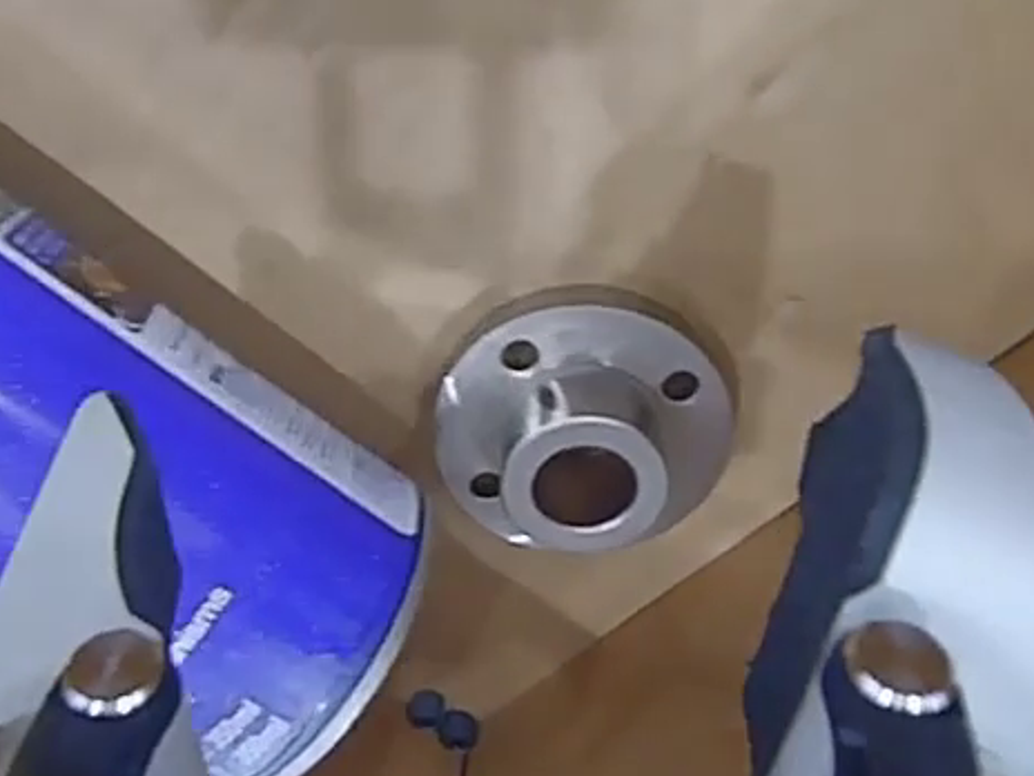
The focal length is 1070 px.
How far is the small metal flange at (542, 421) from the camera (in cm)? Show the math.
Real span ≈ 5.6 cm
Edge pixels: (428, 421), (736, 421)
Span in the image = 736 - 428 = 308 px
Depth = focal length · real span / span in the image = 1070 · 5.6 / 308 = 19.5 cm
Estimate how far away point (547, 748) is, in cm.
23.0
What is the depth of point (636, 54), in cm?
16.4
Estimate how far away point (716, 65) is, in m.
0.164
